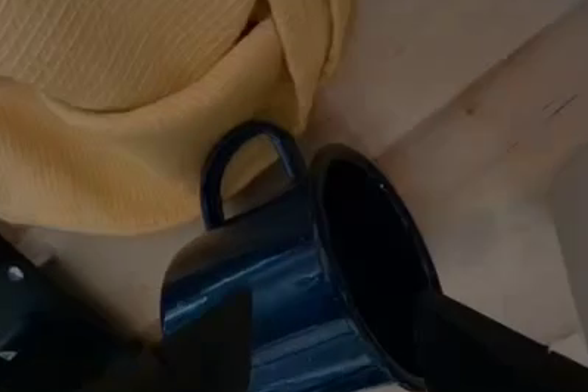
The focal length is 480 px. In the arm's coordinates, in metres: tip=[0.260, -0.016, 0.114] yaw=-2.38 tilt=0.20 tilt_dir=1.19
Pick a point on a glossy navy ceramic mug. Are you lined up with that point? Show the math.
Glossy navy ceramic mug: pixel (326, 254)
Going straight down, the gripper lands at: (370, 170)
Error right in the picture ≈ -0.010 m
Error up in the picture ≈ -0.007 m
Picture right, in the arm's axes = (cos(yaw), sin(yaw)) = (cos(-2.38), sin(-2.38)) = (-0.724, -0.690)
Picture up, in the arm's axes = (-sin(yaw), cos(yaw)) = (0.690, -0.724)
Move = error right × picture right + error up × picture up = -0.010 × (-0.724, -0.690) + (-0.007) × (0.690, -0.724) = (0.002, 0.012) m
Goal = tip + move = (0.260, -0.016) + (0.002, 0.012) = (0.262, -0.004) m
Length of the move = √(0.002² + 0.012²) = 0.012 m
Lined up (within 0.02 m)? 0.012 < 0.02, so yes
